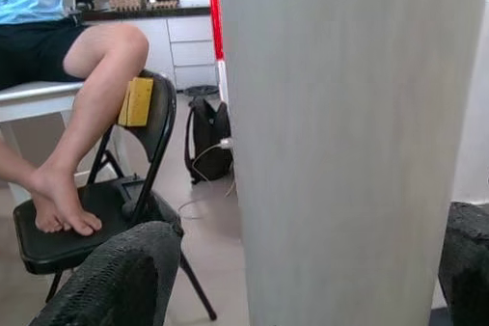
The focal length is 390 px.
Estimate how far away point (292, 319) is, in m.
0.07
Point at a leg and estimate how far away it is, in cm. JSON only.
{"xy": [107, 56], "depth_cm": 91.3}
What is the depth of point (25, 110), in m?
0.94
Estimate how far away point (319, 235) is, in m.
0.06
